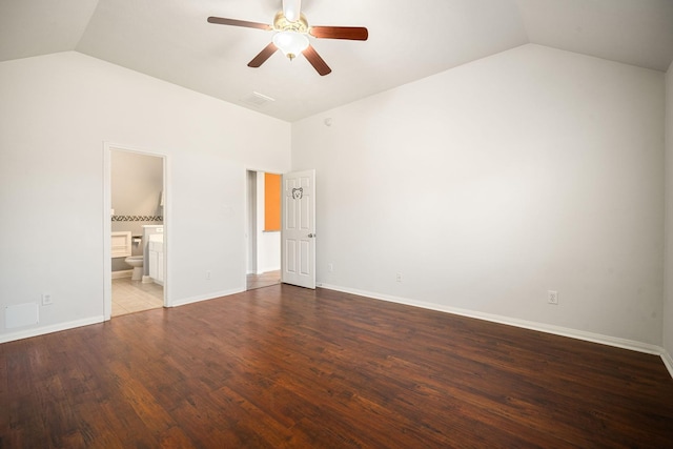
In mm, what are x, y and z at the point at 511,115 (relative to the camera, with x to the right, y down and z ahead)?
(2014, -1258, 3344)

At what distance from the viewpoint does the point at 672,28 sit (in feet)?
6.91

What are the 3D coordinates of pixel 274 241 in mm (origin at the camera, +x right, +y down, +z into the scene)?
(-1500, 410, 7090)

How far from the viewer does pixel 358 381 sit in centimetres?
220

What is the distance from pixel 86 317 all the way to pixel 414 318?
12.8 ft

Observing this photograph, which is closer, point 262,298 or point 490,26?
point 490,26

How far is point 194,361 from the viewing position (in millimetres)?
2512

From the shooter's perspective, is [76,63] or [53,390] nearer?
[53,390]

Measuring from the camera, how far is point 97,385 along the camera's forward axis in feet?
7.05

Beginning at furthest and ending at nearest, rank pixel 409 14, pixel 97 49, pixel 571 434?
pixel 97 49 → pixel 409 14 → pixel 571 434

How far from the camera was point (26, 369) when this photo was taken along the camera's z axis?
238 centimetres

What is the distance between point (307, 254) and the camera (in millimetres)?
5176

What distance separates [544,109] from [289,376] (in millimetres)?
3672

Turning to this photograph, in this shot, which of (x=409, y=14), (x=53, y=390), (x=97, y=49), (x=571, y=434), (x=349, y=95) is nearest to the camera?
(x=571, y=434)

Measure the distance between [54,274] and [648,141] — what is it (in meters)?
6.13

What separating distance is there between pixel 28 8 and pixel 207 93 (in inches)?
84.7

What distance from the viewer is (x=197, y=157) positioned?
436 cm

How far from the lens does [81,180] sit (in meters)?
3.35

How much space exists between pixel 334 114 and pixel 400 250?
2.61 metres

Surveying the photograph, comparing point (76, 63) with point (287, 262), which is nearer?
point (76, 63)

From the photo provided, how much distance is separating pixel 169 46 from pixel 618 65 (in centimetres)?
460

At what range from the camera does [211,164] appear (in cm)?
453

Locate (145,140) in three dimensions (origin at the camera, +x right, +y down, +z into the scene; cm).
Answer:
(-252, -111, 384)
